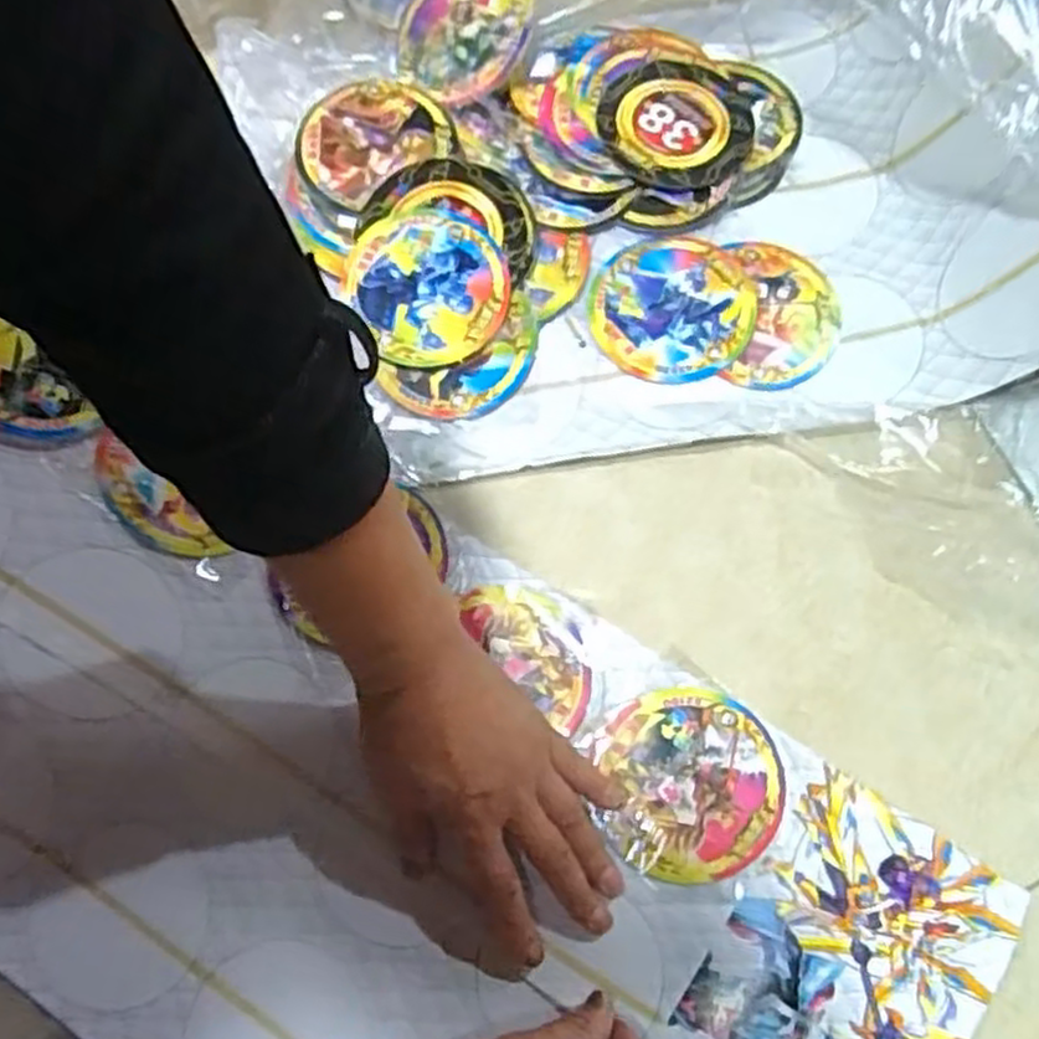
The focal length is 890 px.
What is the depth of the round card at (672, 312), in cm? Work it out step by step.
Edge pixels: (585, 312), (757, 312)
Actual size ~ 10.2 cm
Size in the image = 757 - 585 = 172 px
Depth = focal length * actual size / size in the image = 890 * 10.2 / 172 = 52.8 cm
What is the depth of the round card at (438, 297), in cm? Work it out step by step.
Edge pixels: (430, 203), (430, 371)
Actual size ~ 9.8 cm
Size in the image = 371 - 203 = 168 px
Depth = focal length * actual size / size in the image = 890 * 9.8 / 168 = 51.9 cm
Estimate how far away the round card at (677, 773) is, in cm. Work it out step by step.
Edge pixels: (688, 684), (688, 885)
Actual size ~ 10.3 cm
Size in the image = 885 - 684 = 201 px
Depth = focal length * actual size / size in the image = 890 * 10.3 / 201 = 45.6 cm
